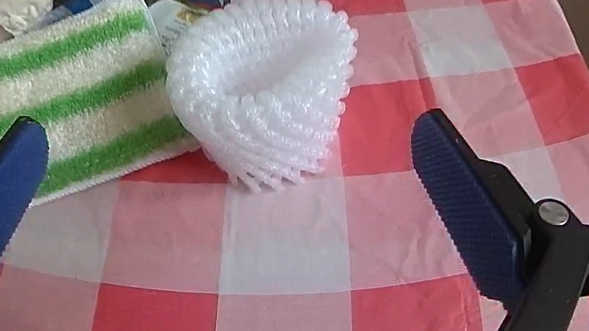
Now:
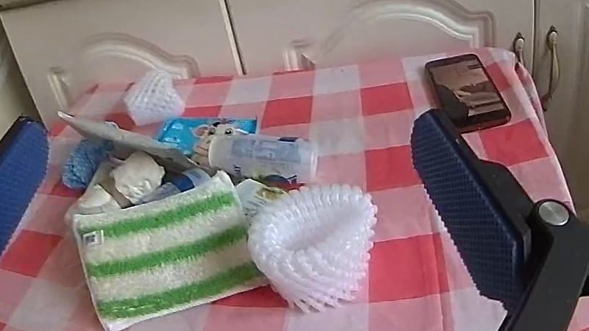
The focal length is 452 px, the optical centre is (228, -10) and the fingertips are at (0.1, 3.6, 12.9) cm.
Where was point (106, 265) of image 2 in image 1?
out of view
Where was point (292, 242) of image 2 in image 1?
[232, 84]
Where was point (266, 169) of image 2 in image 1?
out of view
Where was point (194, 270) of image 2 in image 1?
[93, 129]
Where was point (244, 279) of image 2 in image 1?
[164, 142]
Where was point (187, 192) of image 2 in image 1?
[81, 14]
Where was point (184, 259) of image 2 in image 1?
[79, 113]
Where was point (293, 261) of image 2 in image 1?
[237, 114]
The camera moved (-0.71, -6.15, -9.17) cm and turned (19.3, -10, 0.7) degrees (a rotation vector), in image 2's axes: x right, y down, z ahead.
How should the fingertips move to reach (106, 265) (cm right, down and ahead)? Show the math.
Same point in image 1: out of view, so can't triangulate
Depth by eye ≈ 27.6 cm
Right of the camera ≈ -8.8 cm
Down from the camera ≈ 20.1 cm
Offset = (right, down, depth) - fingertips = (-8.8, 20.1, 27.6) - (0.1, 3.6, 12.9) = (-8.9, 16.5, 14.7) cm
Between the fingers? no
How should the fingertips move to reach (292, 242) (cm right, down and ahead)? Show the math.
Same point in image 1: (232, 84)
Lens distortion: too large to triangulate
Depth by eye ≈ 24.7 cm
Right of the camera ≈ 4.0 cm
Down from the camera ≈ 15.7 cm
Offset = (right, down, depth) - fingertips = (4.0, 15.7, 24.7) - (0.1, 3.6, 12.9) = (3.9, 12.1, 11.8) cm
Between the fingers? no
